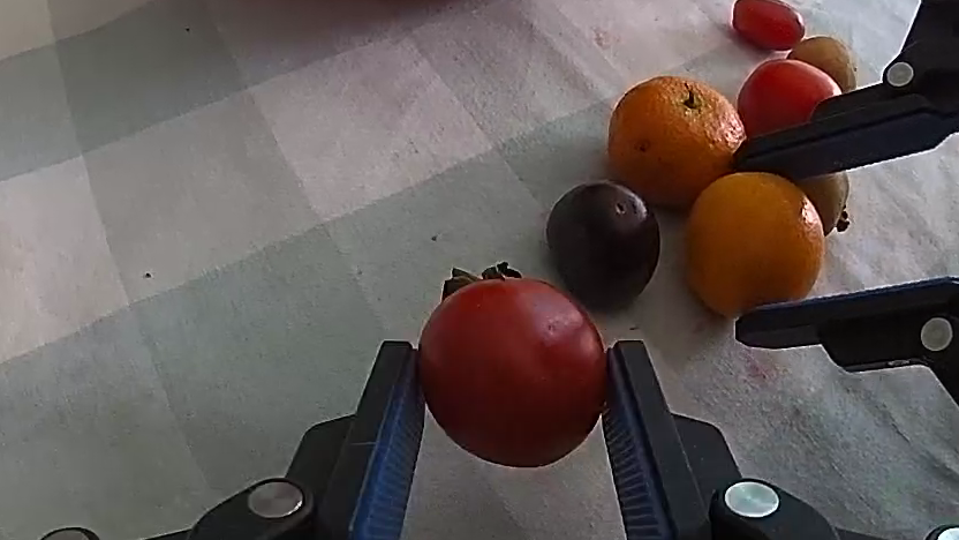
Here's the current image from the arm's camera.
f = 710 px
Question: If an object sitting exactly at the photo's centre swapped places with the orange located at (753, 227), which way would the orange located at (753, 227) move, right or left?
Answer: left

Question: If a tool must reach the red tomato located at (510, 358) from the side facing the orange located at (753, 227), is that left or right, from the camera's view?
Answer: right

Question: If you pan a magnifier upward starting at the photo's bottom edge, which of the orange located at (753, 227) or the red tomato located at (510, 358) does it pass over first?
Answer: the red tomato

